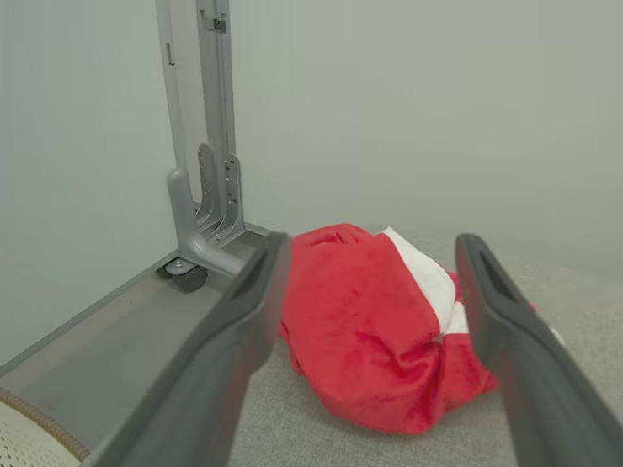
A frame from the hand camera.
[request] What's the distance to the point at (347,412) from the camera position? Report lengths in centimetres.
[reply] around 22.5 centimetres
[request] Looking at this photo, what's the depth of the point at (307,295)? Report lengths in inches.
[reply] around 10.1 inches
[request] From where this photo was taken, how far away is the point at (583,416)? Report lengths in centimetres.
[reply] around 6.0 centimetres
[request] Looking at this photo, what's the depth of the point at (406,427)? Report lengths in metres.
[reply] around 0.220 metres
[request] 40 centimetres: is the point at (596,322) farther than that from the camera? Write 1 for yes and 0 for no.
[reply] 0
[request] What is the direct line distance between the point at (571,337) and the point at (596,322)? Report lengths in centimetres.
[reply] around 3.7 centimetres
